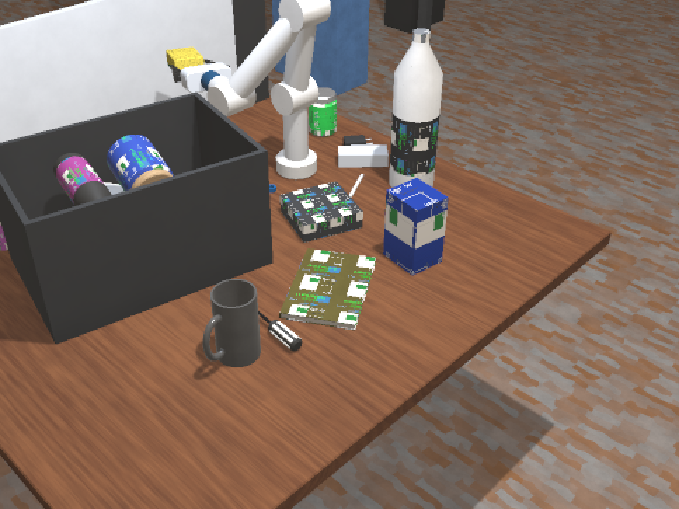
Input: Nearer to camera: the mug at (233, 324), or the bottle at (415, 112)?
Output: That's the mug.
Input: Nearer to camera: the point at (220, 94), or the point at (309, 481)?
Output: That's the point at (309, 481).
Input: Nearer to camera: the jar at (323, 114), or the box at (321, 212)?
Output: That's the box.
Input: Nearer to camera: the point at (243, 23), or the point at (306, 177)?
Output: That's the point at (306, 177).
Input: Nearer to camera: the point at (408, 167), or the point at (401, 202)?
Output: That's the point at (401, 202).
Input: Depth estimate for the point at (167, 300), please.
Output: The point at (167, 300) sits about 4.2 ft away.
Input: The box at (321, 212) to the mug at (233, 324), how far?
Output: Roughly 1.2 ft.
